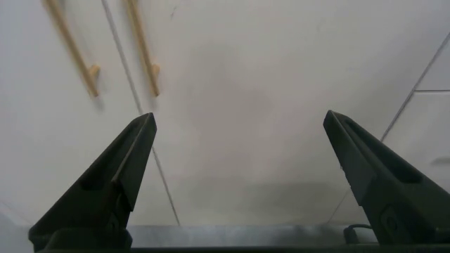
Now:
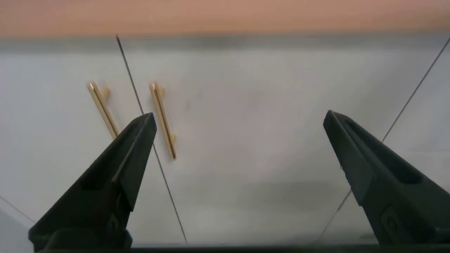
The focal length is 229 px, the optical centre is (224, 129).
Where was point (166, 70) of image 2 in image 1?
out of view
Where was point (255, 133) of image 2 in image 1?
[265, 56]
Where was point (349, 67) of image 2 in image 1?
out of view
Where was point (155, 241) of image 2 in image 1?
[142, 225]
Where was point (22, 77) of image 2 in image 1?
out of view
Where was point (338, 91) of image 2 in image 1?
out of view
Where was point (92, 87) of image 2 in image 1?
out of view
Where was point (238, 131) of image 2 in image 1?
[243, 51]
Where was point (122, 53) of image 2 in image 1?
out of view
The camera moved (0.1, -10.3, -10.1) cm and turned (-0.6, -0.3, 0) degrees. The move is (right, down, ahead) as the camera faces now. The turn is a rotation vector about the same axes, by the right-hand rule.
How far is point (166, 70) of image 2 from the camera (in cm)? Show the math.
In image 1: out of view, so can't triangulate
Depth ≈ 30.0 cm
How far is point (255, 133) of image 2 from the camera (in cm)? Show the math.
In image 1: (265, 56)
Lens distortion: small
Without the rotation = (265, 56) rotated by (0.6, 0.3, 0) degrees = (266, 53)
Disparity in y = 53 - 133 = -80 px
Pixels from centre = 53 - 129 = -76 px
Depth = (focal length × move down - pixels from centre × move ahead) / disparity = (229 × (-10.3) - (-76) × (-10.1)) / (-80) = (-2358.7 - 767.6) / (-80) = -3126.3 / (-80) = 39.1 cm
